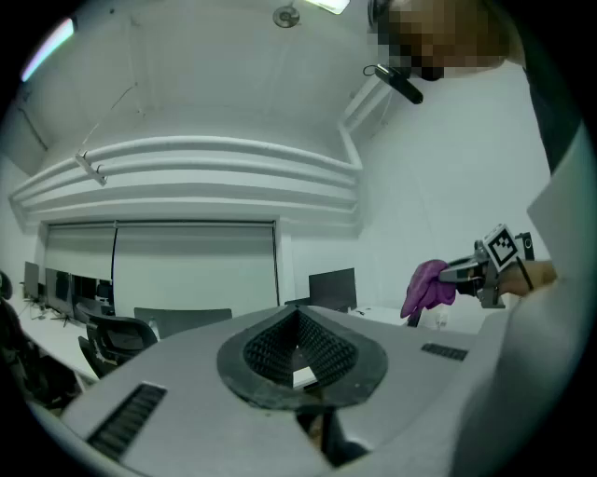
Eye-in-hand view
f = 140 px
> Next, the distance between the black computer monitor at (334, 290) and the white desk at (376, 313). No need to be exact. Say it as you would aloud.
Fifty centimetres.
